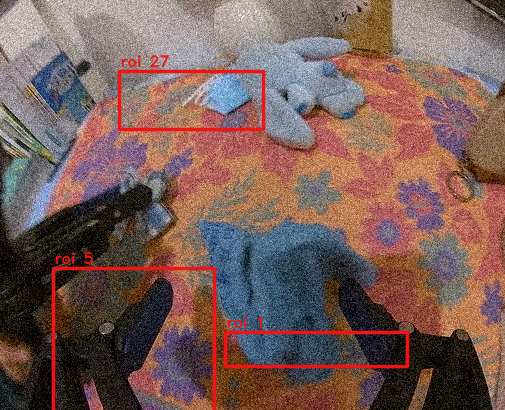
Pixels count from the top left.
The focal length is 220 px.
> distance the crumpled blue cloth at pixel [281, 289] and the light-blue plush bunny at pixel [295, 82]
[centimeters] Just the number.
17.9
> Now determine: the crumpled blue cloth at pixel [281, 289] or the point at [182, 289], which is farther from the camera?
point at [182, 289]
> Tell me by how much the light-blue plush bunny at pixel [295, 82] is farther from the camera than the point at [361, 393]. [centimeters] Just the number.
10.8
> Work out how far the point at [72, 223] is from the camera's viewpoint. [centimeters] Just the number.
10.4
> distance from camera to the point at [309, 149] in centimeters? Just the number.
17.4
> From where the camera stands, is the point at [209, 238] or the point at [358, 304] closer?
point at [358, 304]
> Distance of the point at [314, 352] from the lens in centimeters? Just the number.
10.0
